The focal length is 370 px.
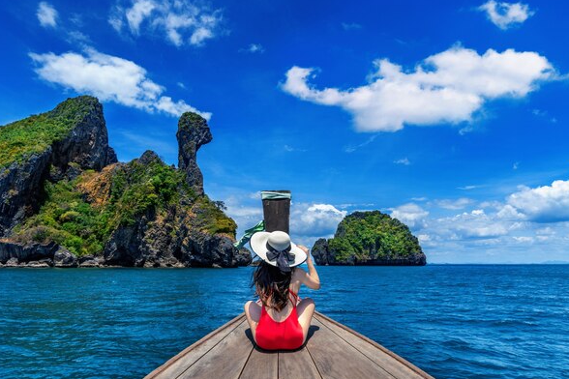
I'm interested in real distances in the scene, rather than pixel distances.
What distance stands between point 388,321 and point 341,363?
11734 mm

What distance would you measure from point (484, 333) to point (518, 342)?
1362 millimetres

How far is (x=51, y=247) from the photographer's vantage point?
7180 centimetres

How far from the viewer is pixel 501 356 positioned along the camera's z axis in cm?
996

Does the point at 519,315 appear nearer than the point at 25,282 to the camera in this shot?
Yes

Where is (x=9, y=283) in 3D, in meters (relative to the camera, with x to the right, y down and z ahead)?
(-23.11, 7.94, 30.76)

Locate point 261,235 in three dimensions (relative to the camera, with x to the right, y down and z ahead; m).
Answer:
(-0.29, 0.59, 4.74)

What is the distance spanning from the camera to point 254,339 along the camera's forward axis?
4.86m

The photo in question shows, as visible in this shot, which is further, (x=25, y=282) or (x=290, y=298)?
(x=25, y=282)

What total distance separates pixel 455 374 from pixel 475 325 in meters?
7.47

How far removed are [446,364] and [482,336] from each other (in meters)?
4.59

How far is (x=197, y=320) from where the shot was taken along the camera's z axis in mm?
13849

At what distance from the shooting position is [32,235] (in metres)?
70.8

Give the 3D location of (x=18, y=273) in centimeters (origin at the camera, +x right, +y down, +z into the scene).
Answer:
(-3544, 1120, 4892)

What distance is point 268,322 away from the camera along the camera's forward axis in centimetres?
444

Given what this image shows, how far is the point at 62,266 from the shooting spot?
7170 centimetres

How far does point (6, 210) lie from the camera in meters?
78.6

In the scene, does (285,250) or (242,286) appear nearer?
(285,250)

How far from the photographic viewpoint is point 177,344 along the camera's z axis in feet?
32.7

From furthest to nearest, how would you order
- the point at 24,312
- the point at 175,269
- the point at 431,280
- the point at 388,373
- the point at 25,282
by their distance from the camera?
the point at 175,269 > the point at 431,280 > the point at 25,282 > the point at 24,312 > the point at 388,373

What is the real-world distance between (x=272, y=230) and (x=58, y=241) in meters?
87.0

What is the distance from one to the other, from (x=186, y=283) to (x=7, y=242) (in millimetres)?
54312

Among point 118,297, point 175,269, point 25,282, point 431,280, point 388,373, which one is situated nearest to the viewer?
point 388,373
